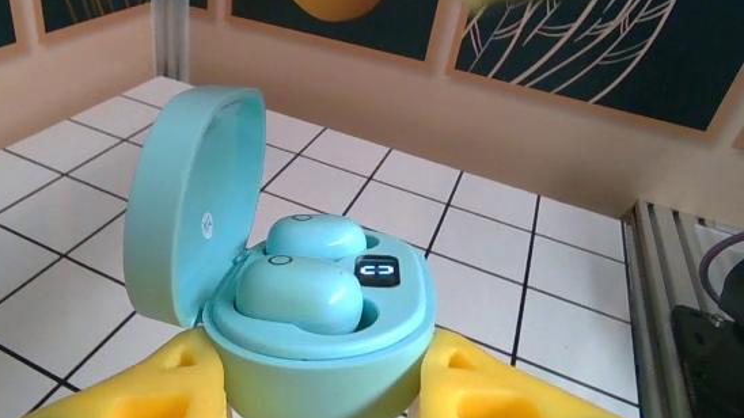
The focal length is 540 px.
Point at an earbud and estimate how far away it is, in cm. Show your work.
Pixel: (307, 292)
Edge pixels: (239, 277), (361, 307)
Apparent size = sqrt((361 - 239)^2 + (307 - 277)^2) = 126 px
True size: about 1.9 cm
Depth = focal length * true size / apparent size = 540 * 1.9 / 126 = 8.1 cm
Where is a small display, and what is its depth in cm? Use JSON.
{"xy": [374, 270], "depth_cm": 9.4}
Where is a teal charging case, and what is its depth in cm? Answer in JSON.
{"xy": [304, 386], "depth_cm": 7.5}
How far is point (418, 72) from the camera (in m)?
0.75
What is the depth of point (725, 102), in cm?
61.8
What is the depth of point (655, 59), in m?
0.63
